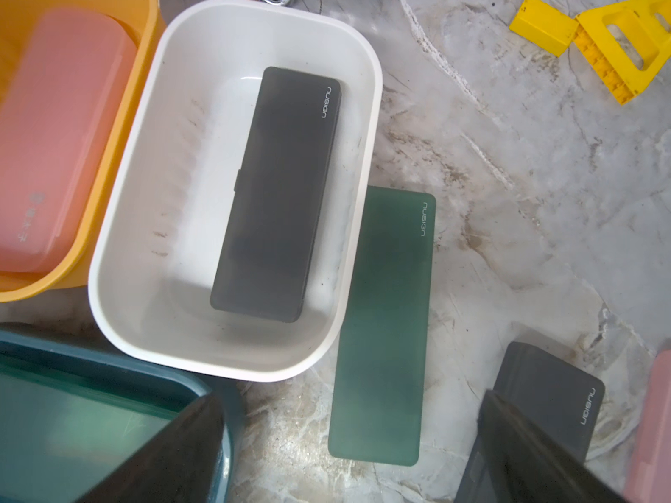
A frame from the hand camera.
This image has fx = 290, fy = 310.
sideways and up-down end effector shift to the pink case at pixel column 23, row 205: 10.2 inches to the left and 0.6 inches up
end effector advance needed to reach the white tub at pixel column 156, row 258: 5.3 inches
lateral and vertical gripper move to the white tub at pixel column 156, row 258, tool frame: 6.2 inches to the left and 0.8 inches down
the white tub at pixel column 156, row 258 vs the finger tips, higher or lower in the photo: higher
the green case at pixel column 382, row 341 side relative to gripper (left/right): right
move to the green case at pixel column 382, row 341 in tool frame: 0.8 inches to the right, 2.8 inches down and 4.1 inches forward
